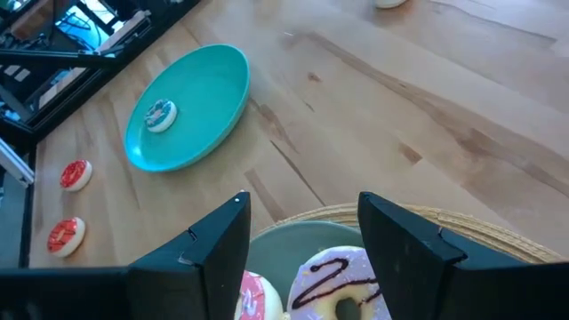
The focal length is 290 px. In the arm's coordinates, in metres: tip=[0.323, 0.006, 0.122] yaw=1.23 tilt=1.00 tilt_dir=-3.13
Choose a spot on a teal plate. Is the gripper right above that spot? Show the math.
Teal plate: at (204, 81)
Spot straight below the gripper: (383, 269)
Gap right in the image: about -0.197 m
Gap up in the image: about 0.269 m
Image right, in the arm's axes = (cos(yaw), sin(yaw)) = (cos(1.23), sin(1.23)) = (0.334, 0.942)
Image up, in the arm's axes = (-sin(yaw), cos(yaw)) = (-0.942, 0.334)
Move = gap right * image right + gap up * image up = -0.197 * (0.334, 0.942) + 0.269 * (-0.942, 0.334) = (-0.319, -0.096) m
New position = tip + move = (0.323, 0.006) + (-0.319, -0.096) = (0.004, -0.090) m
Distance to move = sqrt((-0.319)^2 + (-0.096)^2) = 0.333 m
Lined up (within 0.02 m)? 0.333 >= 0.02, so no
